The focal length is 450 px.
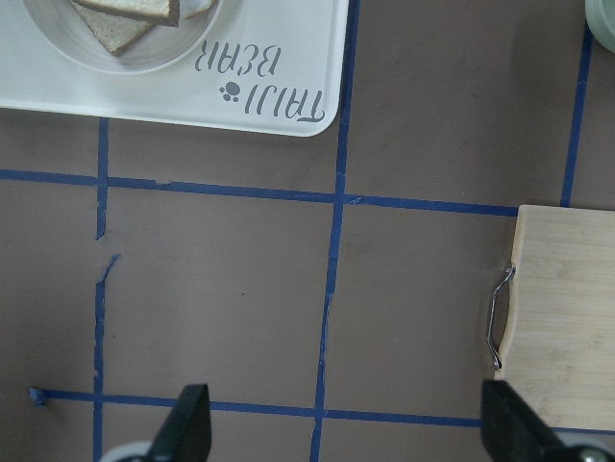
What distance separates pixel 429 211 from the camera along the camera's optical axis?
469mm

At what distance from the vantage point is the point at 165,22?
0.392 meters

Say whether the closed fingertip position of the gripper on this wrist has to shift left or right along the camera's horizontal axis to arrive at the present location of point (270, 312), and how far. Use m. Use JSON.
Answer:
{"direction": "left", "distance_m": 0.054}

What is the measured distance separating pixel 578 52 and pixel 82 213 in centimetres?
53.2

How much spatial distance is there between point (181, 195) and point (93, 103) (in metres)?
0.126

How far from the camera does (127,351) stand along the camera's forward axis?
0.480 m

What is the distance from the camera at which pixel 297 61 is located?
0.446 metres

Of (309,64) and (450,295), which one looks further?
(450,295)

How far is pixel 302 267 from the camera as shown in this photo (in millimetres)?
476

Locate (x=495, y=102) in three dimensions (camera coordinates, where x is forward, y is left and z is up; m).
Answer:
(0.454, -0.189, 0.131)

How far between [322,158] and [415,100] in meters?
0.111

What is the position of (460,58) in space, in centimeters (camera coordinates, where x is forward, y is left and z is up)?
(44.8, -15.2, 17.3)

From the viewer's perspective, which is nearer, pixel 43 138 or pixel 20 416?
pixel 43 138

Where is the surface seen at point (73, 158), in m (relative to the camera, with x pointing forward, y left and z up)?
(0.459, 0.243, 0.075)

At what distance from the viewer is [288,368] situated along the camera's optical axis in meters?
0.490

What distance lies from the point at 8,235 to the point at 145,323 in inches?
6.69

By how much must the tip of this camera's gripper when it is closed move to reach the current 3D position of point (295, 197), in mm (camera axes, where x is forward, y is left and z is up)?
(306, 26, 92)

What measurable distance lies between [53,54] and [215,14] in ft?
0.552

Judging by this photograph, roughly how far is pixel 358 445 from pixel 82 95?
47.6 cm

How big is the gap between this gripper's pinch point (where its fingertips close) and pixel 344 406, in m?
0.365

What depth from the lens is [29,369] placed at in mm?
483

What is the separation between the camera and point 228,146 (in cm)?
45.9

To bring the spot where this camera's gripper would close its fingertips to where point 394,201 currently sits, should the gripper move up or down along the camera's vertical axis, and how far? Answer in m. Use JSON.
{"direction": "up", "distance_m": 0.088}

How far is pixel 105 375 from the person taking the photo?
19.05 inches
